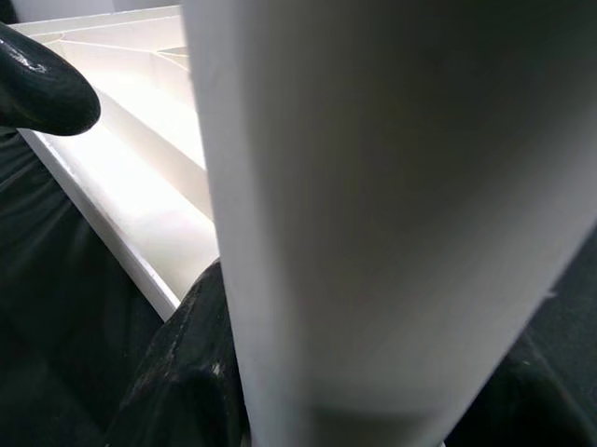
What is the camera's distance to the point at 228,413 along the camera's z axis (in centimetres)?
5.8

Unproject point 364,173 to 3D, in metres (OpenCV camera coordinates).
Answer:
(0.008, -0.006, 0.048)

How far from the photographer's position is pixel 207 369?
0.186ft

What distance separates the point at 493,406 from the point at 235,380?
41mm

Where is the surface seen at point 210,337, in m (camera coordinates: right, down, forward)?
(-0.014, 0.019, 0.060)

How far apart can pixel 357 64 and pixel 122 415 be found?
57mm

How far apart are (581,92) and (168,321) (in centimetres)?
6.7

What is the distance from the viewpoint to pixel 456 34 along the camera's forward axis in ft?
0.13

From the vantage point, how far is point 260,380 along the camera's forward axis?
60mm

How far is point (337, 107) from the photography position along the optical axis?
0.04 m

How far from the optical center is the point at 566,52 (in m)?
0.04

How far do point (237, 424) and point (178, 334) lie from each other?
0.02 m

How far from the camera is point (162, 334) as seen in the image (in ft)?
0.20

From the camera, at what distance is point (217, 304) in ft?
0.22

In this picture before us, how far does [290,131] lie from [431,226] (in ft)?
0.07

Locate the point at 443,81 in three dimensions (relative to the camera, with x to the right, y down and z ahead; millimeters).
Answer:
(16, -15, 42)

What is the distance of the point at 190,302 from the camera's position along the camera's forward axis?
0.07 metres
